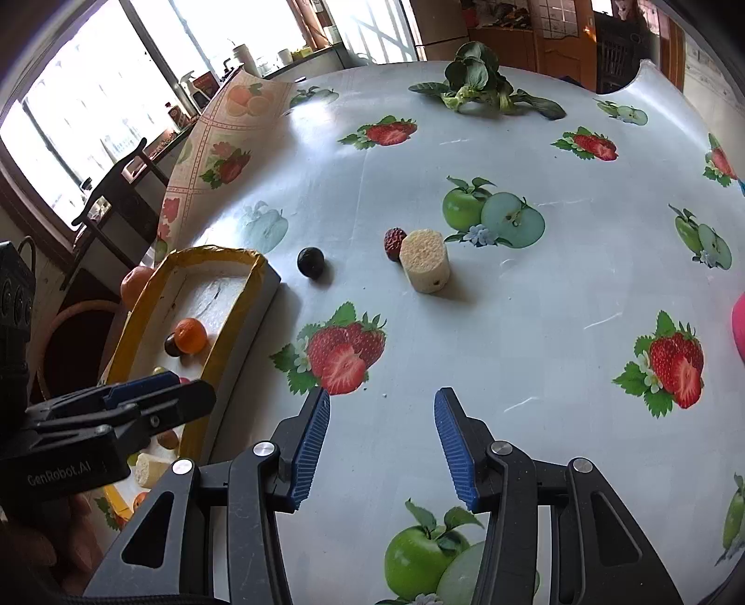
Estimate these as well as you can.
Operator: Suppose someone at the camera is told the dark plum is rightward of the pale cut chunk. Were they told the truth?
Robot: No.
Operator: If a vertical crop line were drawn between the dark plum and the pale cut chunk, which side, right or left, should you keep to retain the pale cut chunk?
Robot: Right.
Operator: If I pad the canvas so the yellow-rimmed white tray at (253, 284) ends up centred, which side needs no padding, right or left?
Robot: Right.
